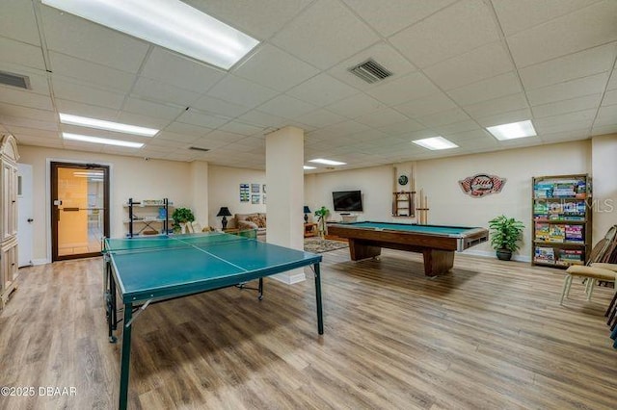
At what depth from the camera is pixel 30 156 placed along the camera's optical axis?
17.6ft

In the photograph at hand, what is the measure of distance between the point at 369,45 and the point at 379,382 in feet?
8.42

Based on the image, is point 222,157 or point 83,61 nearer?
point 83,61

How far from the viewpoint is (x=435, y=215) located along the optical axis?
714 centimetres

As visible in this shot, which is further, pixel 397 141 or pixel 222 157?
pixel 222 157

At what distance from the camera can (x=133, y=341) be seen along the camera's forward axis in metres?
2.39

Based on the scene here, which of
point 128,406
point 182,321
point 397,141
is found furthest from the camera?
point 397,141

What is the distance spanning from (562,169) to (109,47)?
757cm

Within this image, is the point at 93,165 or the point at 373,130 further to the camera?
the point at 93,165

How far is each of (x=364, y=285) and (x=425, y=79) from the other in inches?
115

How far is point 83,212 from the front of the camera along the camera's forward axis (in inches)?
252

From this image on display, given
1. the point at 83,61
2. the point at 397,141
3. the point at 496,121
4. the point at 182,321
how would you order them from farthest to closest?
the point at 397,141 > the point at 496,121 > the point at 182,321 > the point at 83,61

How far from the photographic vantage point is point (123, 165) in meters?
6.50

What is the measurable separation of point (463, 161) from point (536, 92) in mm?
4005

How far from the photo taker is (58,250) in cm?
573

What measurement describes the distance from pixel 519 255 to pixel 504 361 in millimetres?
4845

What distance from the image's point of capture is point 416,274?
458cm

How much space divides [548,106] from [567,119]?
0.92 meters

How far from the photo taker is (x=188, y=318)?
291cm

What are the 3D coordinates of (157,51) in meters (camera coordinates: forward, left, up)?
(2.09, 1.23, 1.26)

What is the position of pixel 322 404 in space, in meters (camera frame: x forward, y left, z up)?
(1.65, -0.09, -1.28)

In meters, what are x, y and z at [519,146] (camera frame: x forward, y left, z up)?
(5.64, -4.64, 1.28)

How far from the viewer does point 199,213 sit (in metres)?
7.42
